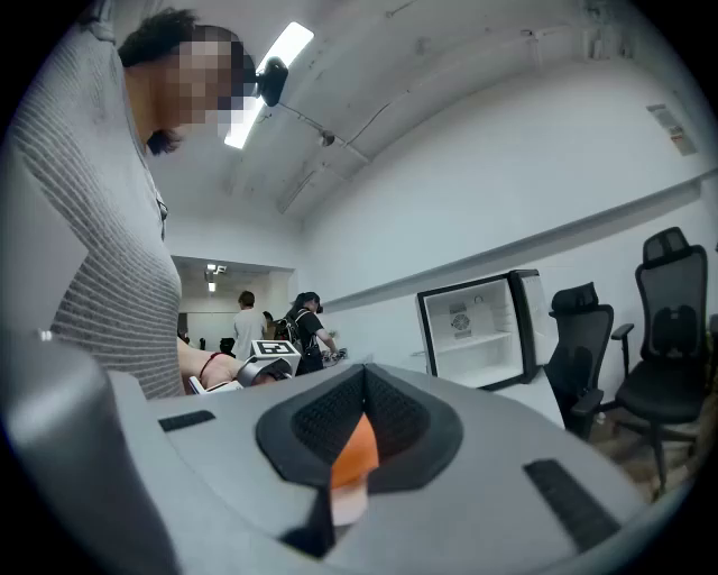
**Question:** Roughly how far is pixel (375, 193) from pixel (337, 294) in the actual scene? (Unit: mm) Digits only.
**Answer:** 1340

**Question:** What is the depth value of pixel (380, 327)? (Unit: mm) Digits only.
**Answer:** 1884

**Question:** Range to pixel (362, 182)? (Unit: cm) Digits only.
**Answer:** 196.3

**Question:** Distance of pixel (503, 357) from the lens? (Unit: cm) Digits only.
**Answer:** 64.8

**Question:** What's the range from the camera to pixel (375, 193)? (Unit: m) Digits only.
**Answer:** 1.821

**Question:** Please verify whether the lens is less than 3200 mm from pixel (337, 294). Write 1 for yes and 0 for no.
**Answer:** 1

